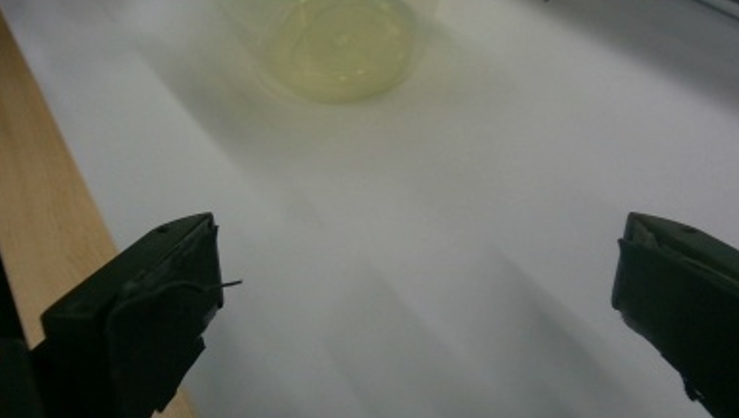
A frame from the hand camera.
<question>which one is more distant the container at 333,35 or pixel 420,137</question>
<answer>The container at 333,35.</answer>
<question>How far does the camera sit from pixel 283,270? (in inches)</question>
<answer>5.4in.</answer>
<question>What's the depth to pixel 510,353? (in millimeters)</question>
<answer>119mm.</answer>
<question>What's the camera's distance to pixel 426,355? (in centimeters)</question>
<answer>12.1cm.</answer>
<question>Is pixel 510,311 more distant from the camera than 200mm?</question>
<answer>No.</answer>
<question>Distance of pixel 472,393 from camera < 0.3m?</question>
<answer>Yes.</answer>
